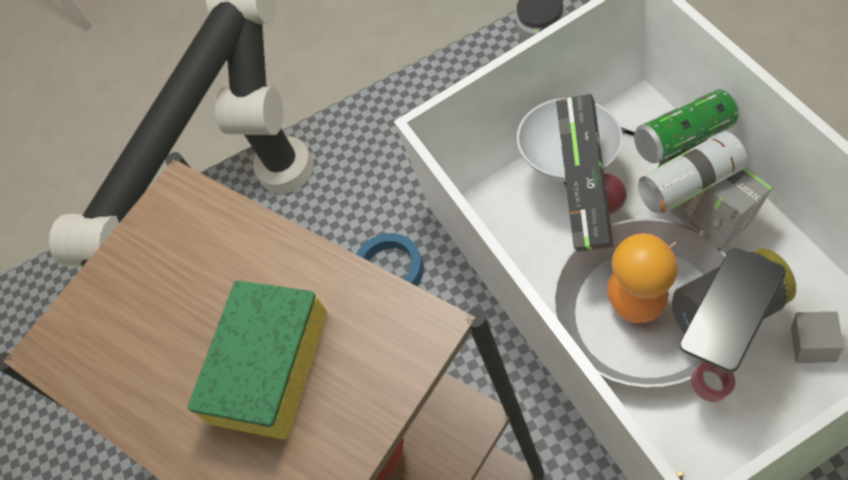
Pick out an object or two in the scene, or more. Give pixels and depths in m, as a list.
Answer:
- box (584, 173): 1.138 m

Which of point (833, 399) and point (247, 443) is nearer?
point (247, 443)

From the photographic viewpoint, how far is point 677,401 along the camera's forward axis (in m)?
1.129

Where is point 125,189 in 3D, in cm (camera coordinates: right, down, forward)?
(-39.4, -6.7, 118.2)

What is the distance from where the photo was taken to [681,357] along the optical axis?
115.1 cm

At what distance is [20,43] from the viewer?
2.769 metres

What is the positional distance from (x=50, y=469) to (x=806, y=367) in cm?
103.7

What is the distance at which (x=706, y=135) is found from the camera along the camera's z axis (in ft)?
3.730

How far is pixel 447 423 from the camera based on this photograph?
92.5 centimetres

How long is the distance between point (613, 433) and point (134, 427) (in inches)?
20.73

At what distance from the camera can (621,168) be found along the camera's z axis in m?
1.311

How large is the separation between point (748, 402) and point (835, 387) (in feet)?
0.343

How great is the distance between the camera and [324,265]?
77.1 cm

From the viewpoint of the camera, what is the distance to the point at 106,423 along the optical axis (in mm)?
742

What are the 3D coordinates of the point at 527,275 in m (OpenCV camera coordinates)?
(0.146, 0.050, 1.260)

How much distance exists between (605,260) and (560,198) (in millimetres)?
124

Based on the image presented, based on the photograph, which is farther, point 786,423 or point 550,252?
point 550,252

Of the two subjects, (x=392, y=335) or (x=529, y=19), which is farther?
(x=529, y=19)
